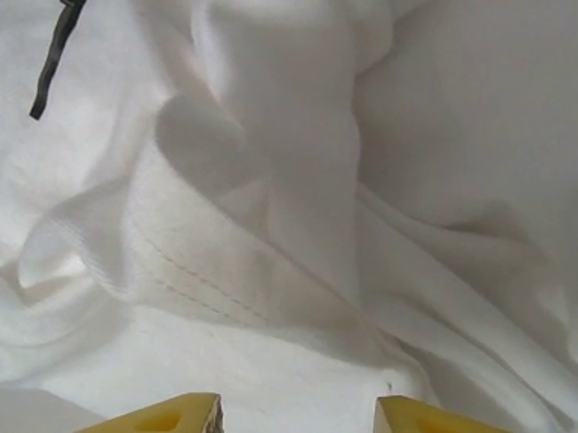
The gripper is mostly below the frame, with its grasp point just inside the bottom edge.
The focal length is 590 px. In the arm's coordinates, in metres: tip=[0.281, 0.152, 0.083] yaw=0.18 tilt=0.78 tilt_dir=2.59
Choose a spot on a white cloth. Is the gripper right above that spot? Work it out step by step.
White cloth: at (321, 181)
Going straight down, the gripper lands at: (463, 349)
Gap right in the image ≈ -0.018 m
Gap up in the image ≈ 0.041 m
Image right, in the arm's axes = (cos(yaw), sin(yaw)) = (cos(0.18), sin(0.18)) = (0.984, 0.179)
Image up, in the arm's axes = (-sin(yaw), cos(yaw)) = (-0.179, 0.984)
Move = gap right · image right + gap up · image up = -0.018 · (0.984, 0.179) + 0.041 · (-0.179, 0.984) = (-0.025, 0.037) m
Goal = tip + move = (0.281, 0.152) + (-0.025, 0.037) = (0.256, 0.189) m
Length of the move = √((-0.025)² + 0.037²) = 0.045 m
Lined up (within 0.02 m)? 0.045 ≥ 0.02, so no
